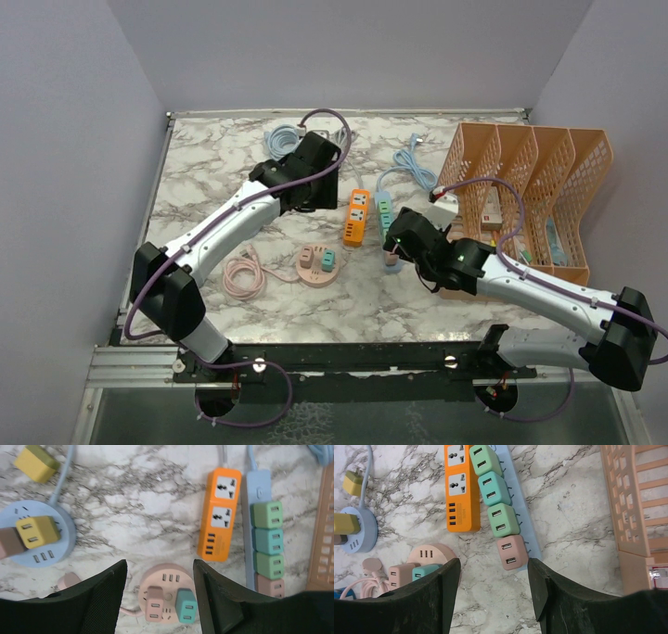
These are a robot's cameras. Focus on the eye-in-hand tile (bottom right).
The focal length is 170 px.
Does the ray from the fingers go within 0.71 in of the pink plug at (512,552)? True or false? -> False.
